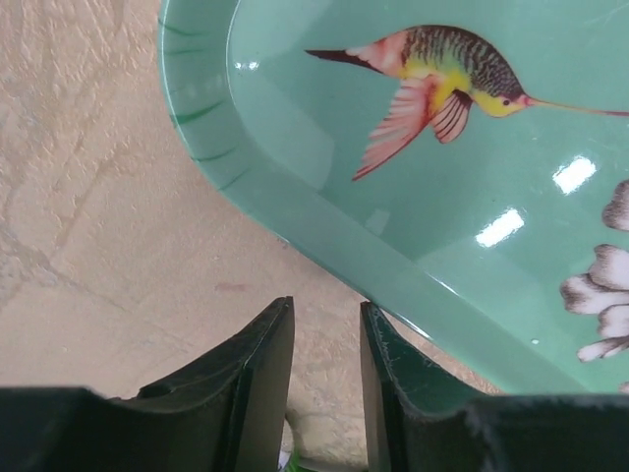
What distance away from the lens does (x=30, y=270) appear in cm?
20.5

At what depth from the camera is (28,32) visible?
0.440ft

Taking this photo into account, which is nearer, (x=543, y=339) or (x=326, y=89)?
(x=326, y=89)

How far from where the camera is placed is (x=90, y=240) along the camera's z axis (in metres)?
0.181

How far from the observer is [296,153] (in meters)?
0.130

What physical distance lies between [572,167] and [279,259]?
101 mm

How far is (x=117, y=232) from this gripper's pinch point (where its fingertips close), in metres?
0.091

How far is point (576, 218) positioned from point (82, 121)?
0.160 metres

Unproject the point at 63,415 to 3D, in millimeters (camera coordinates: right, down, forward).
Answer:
(-21, 15, 36)

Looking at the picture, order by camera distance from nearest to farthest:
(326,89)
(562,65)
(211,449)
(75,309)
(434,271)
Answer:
(211,449) < (562,65) < (326,89) < (434,271) < (75,309)

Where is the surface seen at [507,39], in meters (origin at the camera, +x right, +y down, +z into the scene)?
(0.046, -0.047, 0.096)

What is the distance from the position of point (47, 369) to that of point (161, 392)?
0.234 m

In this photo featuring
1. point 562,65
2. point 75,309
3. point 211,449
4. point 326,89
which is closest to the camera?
point 211,449

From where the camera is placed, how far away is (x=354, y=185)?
0.131 metres

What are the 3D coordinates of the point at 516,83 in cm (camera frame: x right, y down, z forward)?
(5.0, -3.8, 10.1)

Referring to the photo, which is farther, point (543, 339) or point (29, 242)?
point (29, 242)

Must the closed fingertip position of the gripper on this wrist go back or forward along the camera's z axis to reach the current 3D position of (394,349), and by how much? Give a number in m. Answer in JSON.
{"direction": "back", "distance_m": 0.053}

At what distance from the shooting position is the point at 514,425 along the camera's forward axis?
3.1 cm

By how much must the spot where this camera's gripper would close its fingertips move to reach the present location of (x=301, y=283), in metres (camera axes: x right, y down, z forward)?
(-0.009, -0.007, 0.015)

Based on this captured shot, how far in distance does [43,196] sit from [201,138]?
86mm

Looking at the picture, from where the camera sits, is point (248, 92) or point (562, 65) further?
point (248, 92)

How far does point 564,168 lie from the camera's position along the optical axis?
0.110m

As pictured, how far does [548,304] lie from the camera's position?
13.6 cm

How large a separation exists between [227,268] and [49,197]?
0.075 m

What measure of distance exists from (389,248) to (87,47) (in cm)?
11.1

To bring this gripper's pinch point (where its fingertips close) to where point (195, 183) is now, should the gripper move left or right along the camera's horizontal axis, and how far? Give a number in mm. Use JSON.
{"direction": "left", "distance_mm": 45}

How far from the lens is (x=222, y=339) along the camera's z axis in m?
0.197
